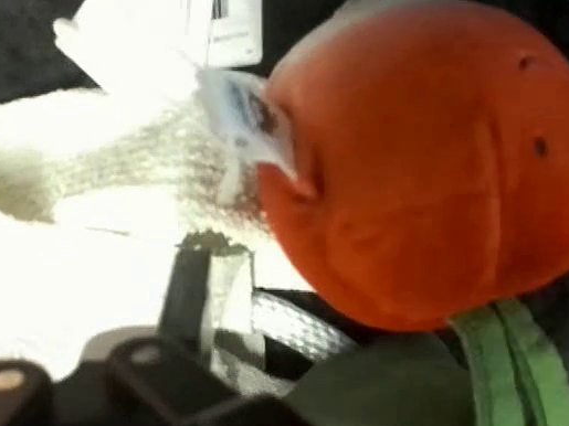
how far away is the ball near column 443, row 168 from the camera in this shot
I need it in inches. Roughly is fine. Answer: Somewhere near 6 inches.
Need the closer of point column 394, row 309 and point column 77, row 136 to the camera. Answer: Pretty sure it's point column 394, row 309.
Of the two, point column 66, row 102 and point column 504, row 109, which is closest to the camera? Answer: Point column 504, row 109 is the nearer one.
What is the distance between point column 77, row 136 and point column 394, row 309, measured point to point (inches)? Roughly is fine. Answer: approx 4 inches
